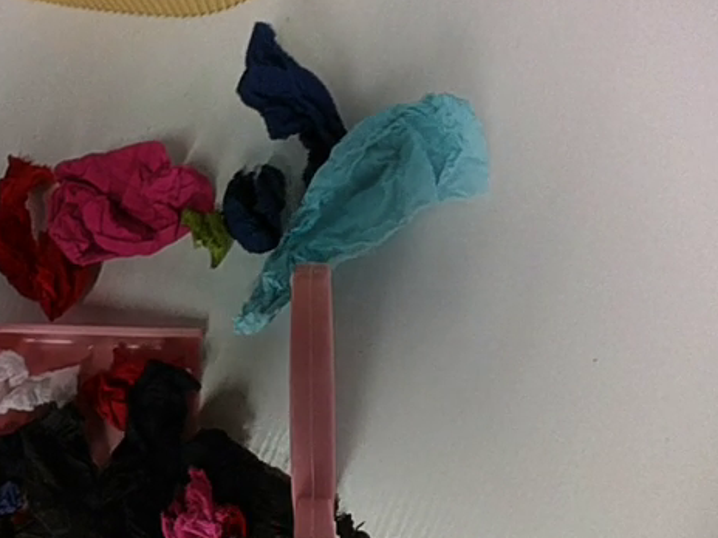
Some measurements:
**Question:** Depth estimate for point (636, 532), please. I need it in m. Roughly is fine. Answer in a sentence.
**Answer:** Looking through the camera, point (636, 532) is about 0.24 metres away.

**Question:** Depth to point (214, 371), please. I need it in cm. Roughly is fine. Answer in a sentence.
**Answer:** The distance between the lens and point (214, 371) is 23 centimetres.

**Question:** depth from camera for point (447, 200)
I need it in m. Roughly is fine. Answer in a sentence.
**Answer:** Point (447, 200) lies at roughly 0.25 metres from the camera.

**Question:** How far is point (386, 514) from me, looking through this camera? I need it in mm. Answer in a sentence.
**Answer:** Seen from the camera, point (386, 514) lies at a depth of 230 millimetres.

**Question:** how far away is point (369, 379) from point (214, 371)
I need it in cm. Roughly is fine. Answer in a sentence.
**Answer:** The segment joining point (214, 371) and point (369, 379) has a length of 7 centimetres.

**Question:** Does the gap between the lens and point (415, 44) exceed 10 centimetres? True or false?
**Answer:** true

